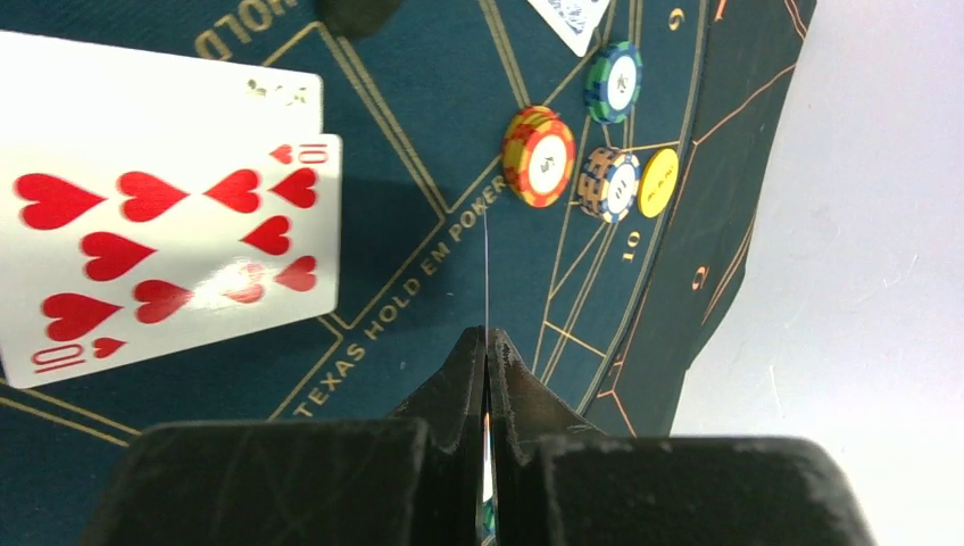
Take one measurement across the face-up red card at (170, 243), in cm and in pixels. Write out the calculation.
Actual size ≈ 6.1 cm
Edge pixels: (170, 138), (170, 352)
Apparent size = 352 - 138 = 214 px
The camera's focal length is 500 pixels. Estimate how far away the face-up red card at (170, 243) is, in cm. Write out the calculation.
Distance = focal length · actual size / apparent size = 500 · 6.1 / 214 = 14.3 cm
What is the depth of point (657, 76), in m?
0.302
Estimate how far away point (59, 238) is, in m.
0.116
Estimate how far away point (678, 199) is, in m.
0.393
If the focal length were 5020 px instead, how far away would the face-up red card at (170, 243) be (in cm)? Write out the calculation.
Distance = focal length · actual size / apparent size = 5020 · 6.1 / 214 = 143.1 cm
